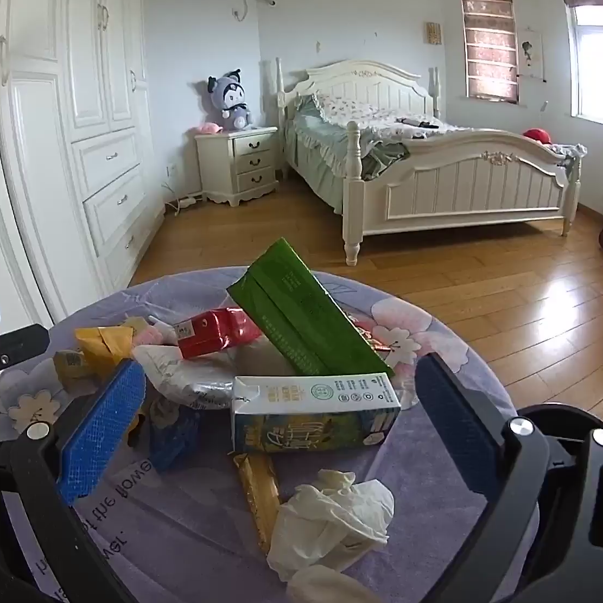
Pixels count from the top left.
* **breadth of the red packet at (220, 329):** 3 cm
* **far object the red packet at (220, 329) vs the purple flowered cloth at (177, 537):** the red packet
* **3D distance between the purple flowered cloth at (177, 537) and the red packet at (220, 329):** 17 cm
